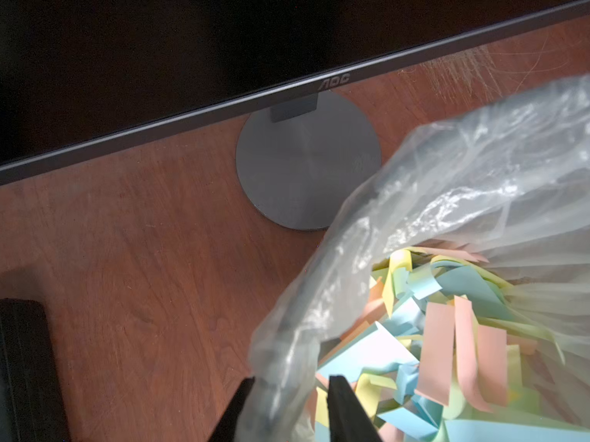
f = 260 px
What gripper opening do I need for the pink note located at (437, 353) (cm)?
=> Approx. 2.0 centimeters
